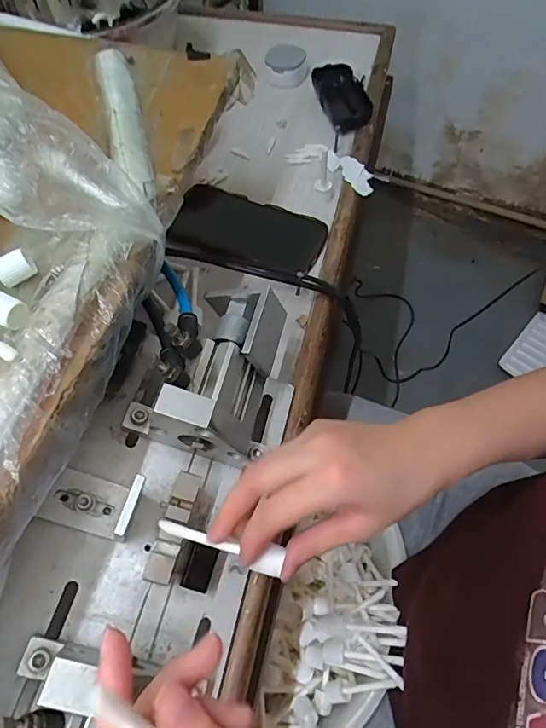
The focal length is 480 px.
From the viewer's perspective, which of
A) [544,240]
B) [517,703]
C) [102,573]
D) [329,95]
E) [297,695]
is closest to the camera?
[517,703]

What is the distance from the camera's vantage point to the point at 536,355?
50.04 inches

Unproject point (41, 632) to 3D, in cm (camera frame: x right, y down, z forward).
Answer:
(-14.2, 16.4, 29.4)

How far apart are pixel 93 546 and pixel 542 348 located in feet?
4.219

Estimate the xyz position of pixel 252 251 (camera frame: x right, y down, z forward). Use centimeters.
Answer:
(-2.2, -11.9, 51.0)

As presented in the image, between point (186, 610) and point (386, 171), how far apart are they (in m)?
1.624

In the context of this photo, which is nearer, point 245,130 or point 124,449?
point 124,449

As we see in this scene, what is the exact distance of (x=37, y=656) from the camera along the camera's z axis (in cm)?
27.7

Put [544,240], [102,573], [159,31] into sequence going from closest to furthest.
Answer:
[102,573], [159,31], [544,240]

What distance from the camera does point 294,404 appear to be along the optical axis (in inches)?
16.16

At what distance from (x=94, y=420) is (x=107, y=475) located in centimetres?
4.3

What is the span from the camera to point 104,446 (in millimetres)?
350

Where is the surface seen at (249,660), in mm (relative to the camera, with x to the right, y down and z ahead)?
(-16, 202, 328)

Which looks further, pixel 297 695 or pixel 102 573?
pixel 297 695

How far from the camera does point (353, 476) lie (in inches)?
10.11

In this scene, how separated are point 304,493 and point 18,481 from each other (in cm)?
14.4

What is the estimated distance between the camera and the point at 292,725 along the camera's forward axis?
0.472 meters

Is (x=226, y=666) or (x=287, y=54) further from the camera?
(x=287, y=54)

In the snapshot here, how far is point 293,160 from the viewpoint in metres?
0.593

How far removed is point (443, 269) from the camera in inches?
59.19

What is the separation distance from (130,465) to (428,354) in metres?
1.152

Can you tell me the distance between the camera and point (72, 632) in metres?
0.301

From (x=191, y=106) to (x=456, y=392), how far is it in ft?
3.763
